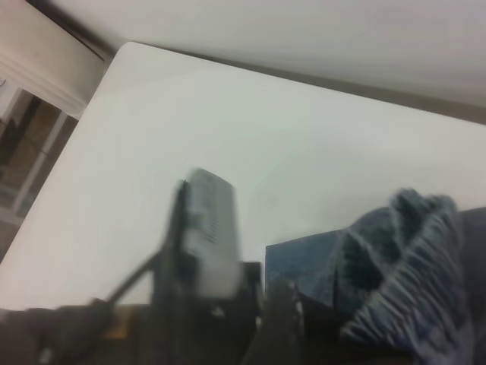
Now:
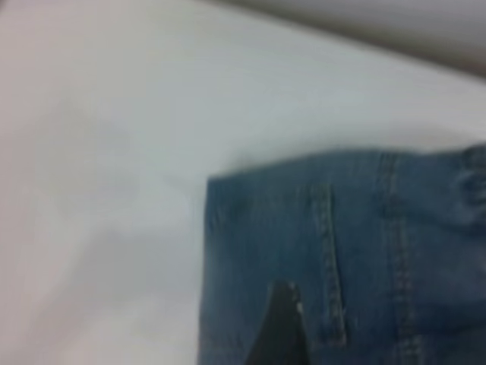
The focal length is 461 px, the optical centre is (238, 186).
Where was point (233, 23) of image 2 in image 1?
[296, 104]
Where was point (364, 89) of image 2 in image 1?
[417, 155]
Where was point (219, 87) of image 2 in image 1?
[286, 161]
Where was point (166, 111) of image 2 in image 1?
[241, 184]
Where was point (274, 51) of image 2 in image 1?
[333, 126]
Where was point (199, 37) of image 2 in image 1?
[267, 118]
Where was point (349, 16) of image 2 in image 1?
[401, 90]
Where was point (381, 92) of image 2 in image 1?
[434, 157]
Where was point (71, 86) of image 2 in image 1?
[161, 167]
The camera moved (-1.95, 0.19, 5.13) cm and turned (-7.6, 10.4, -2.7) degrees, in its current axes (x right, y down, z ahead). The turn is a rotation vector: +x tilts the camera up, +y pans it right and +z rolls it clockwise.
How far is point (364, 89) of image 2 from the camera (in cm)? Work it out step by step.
Match in image 1: (417, 155)
Lens distortion: small
Corrected for the turn = (417, 155) rotated by (7.6, -10.4, 2.7) degrees = (331, 102)
Disparity in x = 331 − 364 = -33 px
Pixels from centre = 331 − 238 = 93 px
Depth = (focal length × move right − pixels from centre × move ahead) ÷ disparity = (461 × (-1.95) − 93 × 5.13) ÷ (-33) = (-898.95 − 477.09) ÷ (-33) = -1376.04 ÷ (-33) = 41.7 cm
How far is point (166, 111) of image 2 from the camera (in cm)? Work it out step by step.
Match in image 1: (241, 184)
Lens distortion: small
Corrected for the turn = (241, 184) rotated by (7.6, -10.4, 2.7) degrees = (158, 120)
Disparity in y = 120 − 111 = 9 px, too small to triangulate
Depth by eye ≈ 50.3 cm
